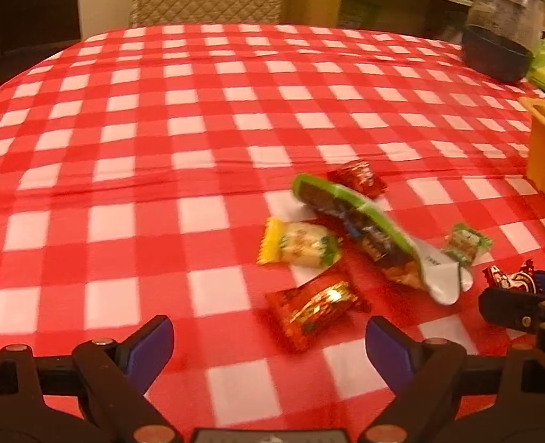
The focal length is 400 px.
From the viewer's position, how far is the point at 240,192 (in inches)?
9.88

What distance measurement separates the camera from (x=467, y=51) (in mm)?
533

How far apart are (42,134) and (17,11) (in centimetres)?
290.1

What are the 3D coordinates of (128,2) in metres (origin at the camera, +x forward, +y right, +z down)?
(1.103, -0.476, -0.725)

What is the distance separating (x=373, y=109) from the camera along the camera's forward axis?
366 millimetres

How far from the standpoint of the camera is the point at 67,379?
3.25 inches

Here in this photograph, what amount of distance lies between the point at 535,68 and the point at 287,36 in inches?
17.37

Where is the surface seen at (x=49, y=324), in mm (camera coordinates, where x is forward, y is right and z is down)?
(168, -110, 50)

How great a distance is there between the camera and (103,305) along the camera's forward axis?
7.13 inches

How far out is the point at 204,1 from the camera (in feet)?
3.188

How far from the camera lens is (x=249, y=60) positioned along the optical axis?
16.56 inches

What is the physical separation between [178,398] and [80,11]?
1354 mm

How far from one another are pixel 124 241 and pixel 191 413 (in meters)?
0.106

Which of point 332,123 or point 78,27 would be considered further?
point 78,27

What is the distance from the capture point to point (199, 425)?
14.6cm

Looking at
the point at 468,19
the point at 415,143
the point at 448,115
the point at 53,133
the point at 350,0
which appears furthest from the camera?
the point at 350,0

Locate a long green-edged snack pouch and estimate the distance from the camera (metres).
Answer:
[366,230], 0.211 metres

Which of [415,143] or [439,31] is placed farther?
[439,31]
